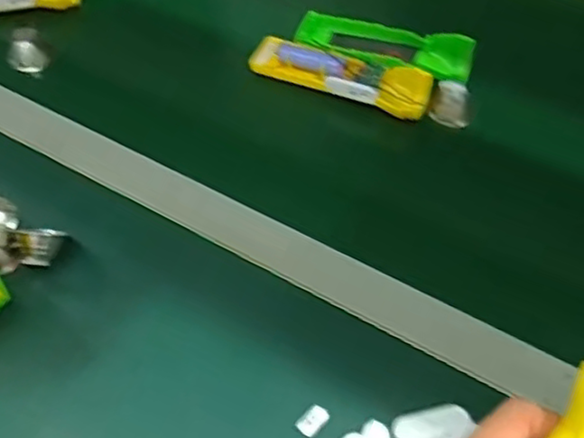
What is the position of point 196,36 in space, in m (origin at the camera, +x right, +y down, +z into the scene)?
(-0.147, -0.280, 1.012)

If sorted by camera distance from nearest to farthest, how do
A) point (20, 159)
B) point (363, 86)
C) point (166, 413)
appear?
point (166, 413) < point (20, 159) < point (363, 86)

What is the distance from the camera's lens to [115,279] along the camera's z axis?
1.661 ft

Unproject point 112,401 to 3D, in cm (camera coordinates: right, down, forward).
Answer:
(-13.0, 13.2, 48.2)

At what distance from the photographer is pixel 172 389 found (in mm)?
481

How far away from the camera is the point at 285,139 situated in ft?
3.57

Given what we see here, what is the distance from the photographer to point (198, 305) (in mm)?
497

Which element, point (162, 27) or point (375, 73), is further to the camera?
point (162, 27)

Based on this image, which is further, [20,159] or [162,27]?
[162,27]

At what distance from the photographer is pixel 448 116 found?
24.06 inches

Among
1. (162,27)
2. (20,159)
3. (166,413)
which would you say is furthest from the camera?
(162,27)

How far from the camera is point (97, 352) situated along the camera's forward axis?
0.49 metres

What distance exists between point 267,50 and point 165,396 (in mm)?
333

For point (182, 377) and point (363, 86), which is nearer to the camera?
point (182, 377)

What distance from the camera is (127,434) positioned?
472 millimetres

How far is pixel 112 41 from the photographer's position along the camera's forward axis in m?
0.99

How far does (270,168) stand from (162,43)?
267 millimetres

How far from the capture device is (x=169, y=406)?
47.8 cm

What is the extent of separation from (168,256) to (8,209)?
0.431 feet

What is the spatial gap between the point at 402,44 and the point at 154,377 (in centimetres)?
38.2

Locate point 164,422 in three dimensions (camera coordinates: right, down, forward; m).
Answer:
(-0.091, 0.145, 0.474)

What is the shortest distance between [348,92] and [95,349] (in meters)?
0.31

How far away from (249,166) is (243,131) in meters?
0.06
